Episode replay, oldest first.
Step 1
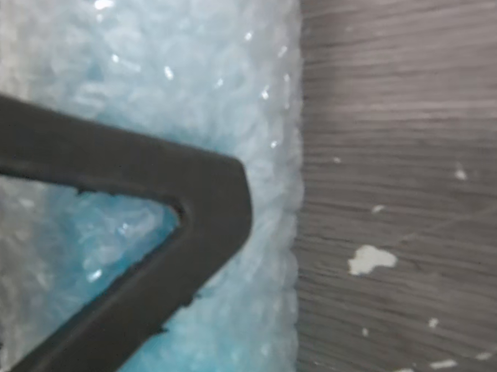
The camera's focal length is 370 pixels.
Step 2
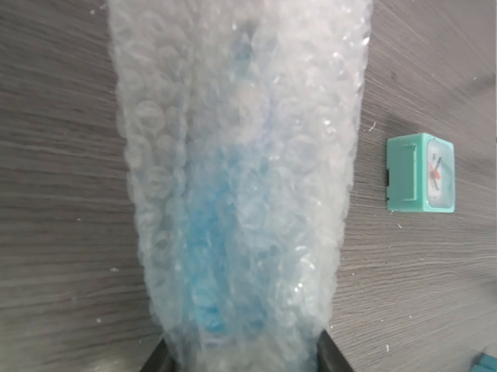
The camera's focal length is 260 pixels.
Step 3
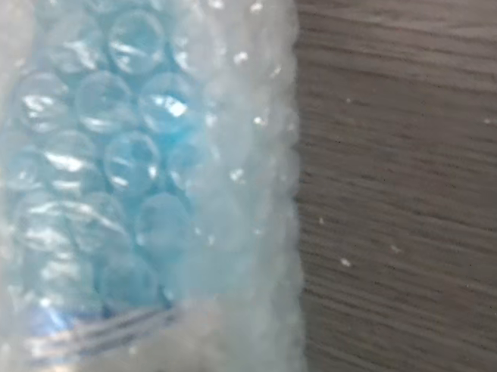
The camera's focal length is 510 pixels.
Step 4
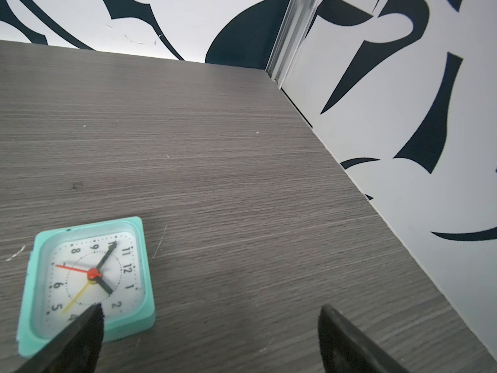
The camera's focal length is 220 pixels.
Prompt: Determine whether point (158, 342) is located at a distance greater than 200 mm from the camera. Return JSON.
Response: {"estimate": false}

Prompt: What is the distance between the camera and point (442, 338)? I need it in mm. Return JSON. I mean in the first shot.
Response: {"estimate_mm": 96}

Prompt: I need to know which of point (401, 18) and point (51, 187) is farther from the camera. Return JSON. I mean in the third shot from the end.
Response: {"estimate": "point (401, 18)"}

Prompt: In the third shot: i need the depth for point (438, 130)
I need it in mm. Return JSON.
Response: {"estimate_mm": 127}

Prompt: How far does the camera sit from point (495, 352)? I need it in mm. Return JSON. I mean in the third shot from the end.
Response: {"estimate_mm": 335}

